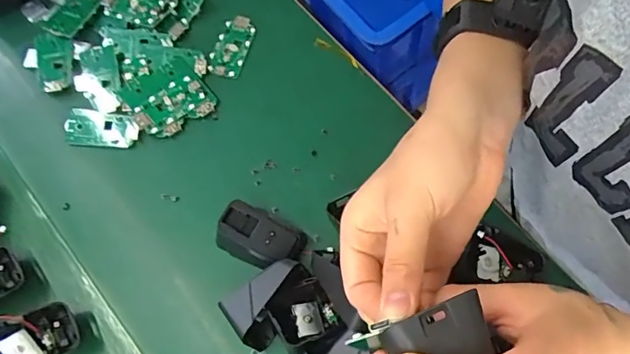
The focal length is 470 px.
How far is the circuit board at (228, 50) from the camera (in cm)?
44.2
